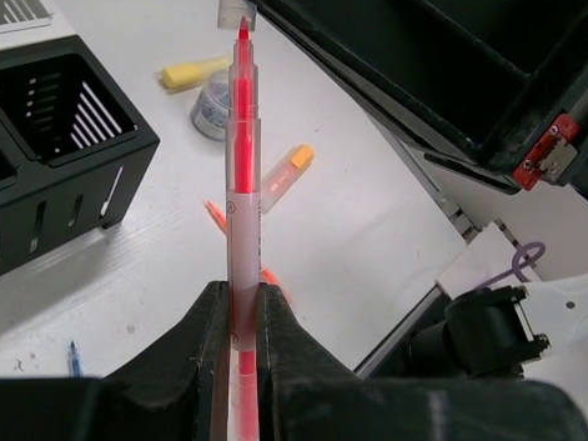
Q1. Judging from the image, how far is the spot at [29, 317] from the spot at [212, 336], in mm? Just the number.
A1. 340

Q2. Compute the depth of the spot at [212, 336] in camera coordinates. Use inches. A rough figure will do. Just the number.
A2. 4

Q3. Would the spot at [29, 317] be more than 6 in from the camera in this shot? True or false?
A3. true

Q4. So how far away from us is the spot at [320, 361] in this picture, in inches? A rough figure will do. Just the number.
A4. 3

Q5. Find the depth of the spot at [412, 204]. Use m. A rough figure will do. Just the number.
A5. 0.69

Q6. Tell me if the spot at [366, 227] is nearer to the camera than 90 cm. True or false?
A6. true

